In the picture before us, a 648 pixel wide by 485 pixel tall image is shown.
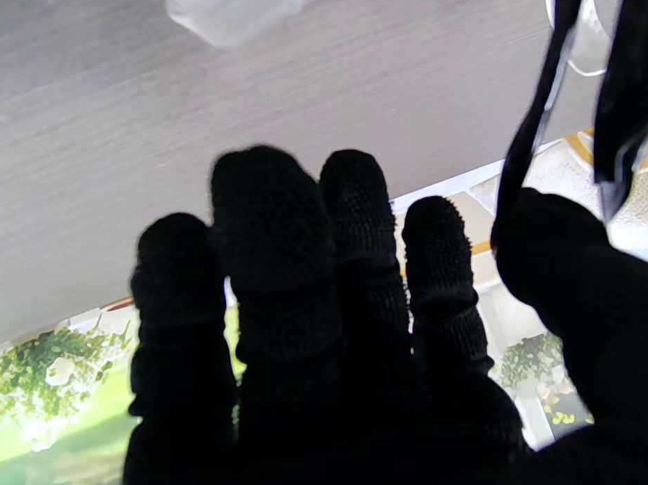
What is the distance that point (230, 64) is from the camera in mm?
152

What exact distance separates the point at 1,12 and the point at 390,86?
0.492 feet

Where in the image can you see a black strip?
[532, 128]

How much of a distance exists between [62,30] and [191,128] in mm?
64

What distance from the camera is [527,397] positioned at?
423mm

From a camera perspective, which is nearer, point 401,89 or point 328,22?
point 328,22

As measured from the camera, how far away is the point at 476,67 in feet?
0.646

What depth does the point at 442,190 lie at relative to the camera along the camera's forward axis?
38.5 centimetres

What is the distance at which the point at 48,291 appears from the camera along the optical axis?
1.068 feet

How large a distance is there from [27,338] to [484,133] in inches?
20.12

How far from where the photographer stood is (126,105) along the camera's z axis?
0.517ft

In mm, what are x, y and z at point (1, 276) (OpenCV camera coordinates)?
(-214, 22, 272)

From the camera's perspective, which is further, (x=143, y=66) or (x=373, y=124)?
(x=373, y=124)

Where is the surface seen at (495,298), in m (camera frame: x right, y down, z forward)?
(0.203, 0.066, 0.432)

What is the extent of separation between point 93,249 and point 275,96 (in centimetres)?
18.4

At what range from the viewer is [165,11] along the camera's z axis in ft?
0.406

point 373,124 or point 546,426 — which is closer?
point 373,124

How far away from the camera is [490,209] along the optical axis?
42.8cm
